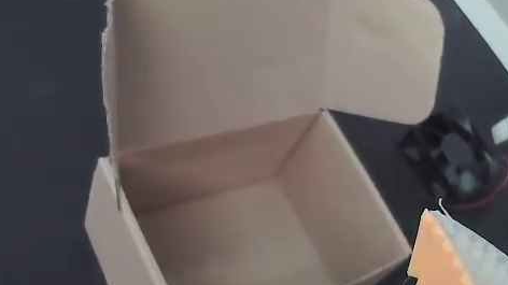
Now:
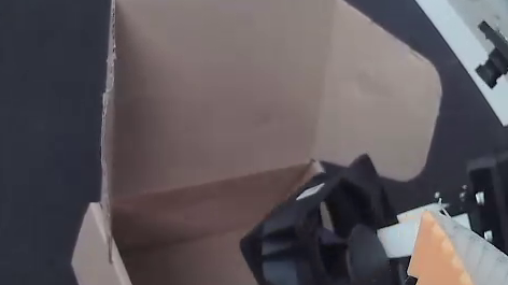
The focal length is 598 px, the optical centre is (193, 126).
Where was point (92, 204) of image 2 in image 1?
[100, 160]
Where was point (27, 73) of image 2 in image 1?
[32, 43]
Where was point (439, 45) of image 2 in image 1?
[444, 0]
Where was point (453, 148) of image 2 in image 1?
[464, 100]
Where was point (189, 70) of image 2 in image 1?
[190, 19]
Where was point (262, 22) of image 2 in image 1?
out of view
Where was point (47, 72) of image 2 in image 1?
[53, 40]
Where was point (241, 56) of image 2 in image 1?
[241, 4]
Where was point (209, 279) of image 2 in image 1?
[224, 235]
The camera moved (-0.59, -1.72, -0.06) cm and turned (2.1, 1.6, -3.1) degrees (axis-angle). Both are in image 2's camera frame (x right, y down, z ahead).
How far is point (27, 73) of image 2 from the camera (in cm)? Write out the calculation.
Same point in image 1: (32, 43)
Lens distortion: too large to triangulate
Depth ~ 50.8 cm
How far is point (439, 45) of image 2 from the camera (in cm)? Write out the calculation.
Same point in image 1: (444, 0)
Lens distortion: too large to triangulate
Depth ~ 80.6 cm
